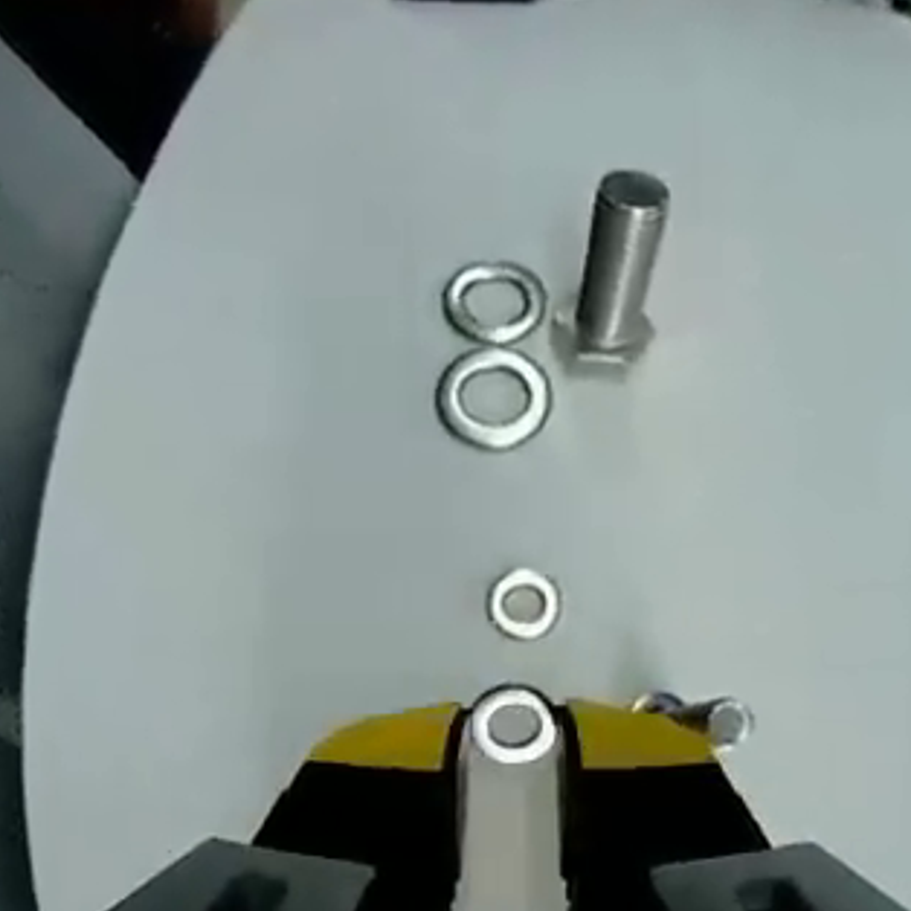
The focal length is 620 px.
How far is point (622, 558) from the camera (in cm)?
17.1
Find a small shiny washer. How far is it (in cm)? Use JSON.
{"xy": [485, 361], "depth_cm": 20.1}
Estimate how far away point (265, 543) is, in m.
0.173
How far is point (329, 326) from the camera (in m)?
0.211
